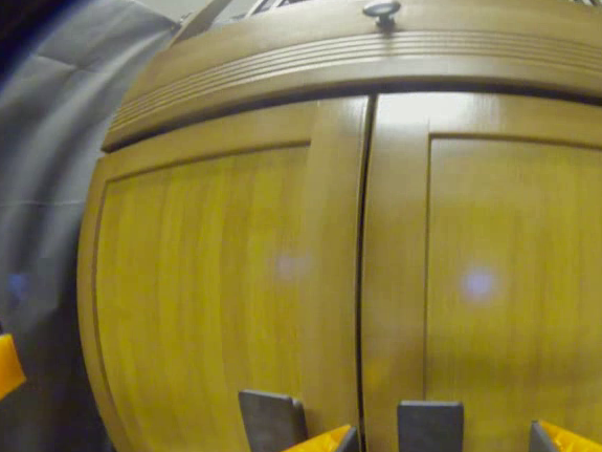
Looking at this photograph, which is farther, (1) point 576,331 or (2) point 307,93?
(2) point 307,93

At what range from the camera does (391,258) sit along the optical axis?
164mm

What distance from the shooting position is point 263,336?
0.188 metres

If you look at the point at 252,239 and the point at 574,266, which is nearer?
the point at 574,266

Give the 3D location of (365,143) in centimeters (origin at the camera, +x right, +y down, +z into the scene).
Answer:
(3.3, -5.3, 18.3)

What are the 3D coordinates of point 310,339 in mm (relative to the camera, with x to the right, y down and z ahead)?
(3, 69, 175)

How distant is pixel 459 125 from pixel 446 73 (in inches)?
1.65

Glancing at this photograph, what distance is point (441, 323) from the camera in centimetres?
14.8

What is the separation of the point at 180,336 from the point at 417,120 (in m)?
0.215

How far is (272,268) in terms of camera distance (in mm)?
192

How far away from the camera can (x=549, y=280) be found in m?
0.130

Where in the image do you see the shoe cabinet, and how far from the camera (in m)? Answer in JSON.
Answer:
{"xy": [419, 252], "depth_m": 0.159}

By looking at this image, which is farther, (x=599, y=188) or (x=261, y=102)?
(x=261, y=102)

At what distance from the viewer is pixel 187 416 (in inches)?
8.27

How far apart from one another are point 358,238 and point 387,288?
0.033 meters

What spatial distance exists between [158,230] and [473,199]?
214mm

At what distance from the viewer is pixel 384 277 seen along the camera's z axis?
0.163 meters

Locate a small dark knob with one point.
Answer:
(381, 9)

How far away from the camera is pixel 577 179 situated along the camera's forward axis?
0.132 metres
